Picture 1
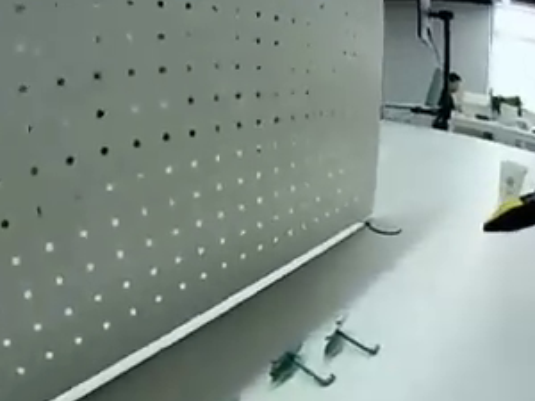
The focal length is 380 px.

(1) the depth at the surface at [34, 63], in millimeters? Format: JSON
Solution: {"answer_mm": 185}
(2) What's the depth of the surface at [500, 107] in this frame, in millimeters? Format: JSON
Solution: {"answer_mm": 3342}
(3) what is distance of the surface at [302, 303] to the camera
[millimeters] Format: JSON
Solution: {"answer_mm": 377}
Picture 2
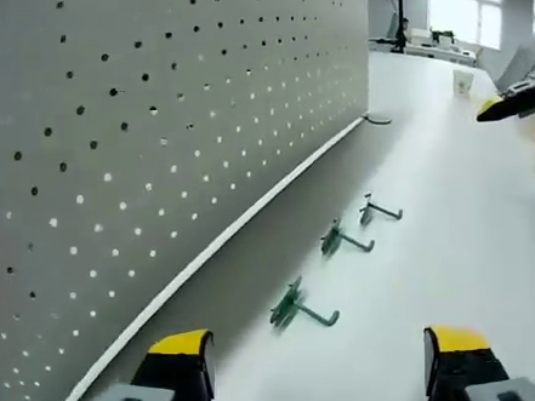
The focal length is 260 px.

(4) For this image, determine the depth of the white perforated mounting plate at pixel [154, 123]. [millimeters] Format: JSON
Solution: {"answer_mm": 173}
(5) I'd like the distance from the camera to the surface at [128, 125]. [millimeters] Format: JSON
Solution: {"answer_mm": 158}
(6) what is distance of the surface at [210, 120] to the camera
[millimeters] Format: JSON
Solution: {"answer_mm": 213}
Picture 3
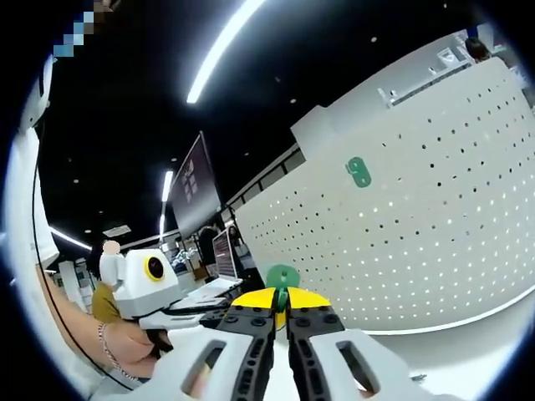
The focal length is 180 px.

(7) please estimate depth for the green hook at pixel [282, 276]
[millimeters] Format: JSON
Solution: {"answer_mm": 125}
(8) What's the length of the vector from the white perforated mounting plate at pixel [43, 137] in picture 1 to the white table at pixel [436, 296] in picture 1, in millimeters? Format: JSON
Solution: {"answer_mm": 401}
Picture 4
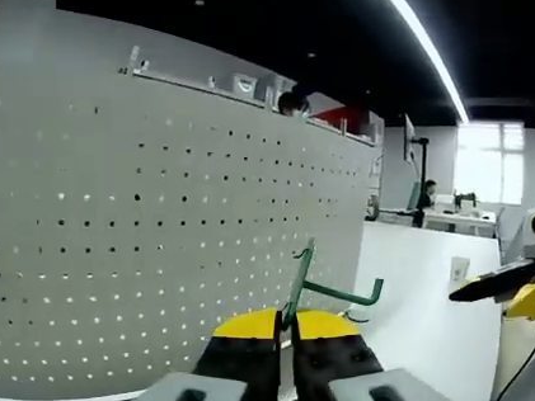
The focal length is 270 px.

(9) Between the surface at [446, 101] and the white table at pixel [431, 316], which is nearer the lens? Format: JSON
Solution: {"answer": "white table at pixel [431, 316]"}
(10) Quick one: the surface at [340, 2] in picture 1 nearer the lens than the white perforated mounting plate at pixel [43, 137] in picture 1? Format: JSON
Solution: {"answer": false}
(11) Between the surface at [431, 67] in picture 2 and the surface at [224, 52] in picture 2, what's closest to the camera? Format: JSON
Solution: {"answer": "surface at [224, 52] in picture 2"}
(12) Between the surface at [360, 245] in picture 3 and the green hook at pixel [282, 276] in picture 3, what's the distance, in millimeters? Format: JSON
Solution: {"answer_mm": 185}
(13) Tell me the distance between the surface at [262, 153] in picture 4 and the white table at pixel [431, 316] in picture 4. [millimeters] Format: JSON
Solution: {"answer_mm": 535}
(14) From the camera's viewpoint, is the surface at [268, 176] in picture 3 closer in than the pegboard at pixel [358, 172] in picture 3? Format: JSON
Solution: {"answer": false}
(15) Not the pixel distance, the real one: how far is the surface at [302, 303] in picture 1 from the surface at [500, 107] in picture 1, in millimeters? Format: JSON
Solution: {"answer_mm": 3975}
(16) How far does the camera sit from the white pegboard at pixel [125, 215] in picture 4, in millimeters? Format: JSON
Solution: {"answer_mm": 234}
